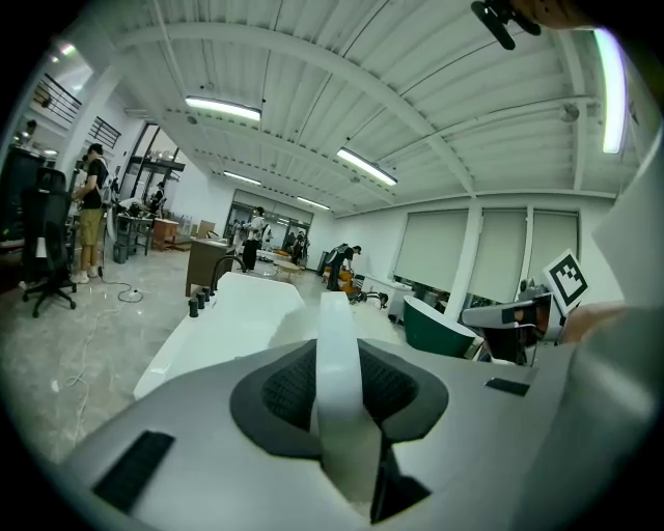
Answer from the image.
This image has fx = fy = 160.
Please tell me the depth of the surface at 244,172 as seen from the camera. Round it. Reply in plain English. It's about 12 ft away.
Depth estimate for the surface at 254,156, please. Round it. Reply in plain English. Maybe 10 ft.
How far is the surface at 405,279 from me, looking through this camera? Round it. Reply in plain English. Maybe 11 ft.
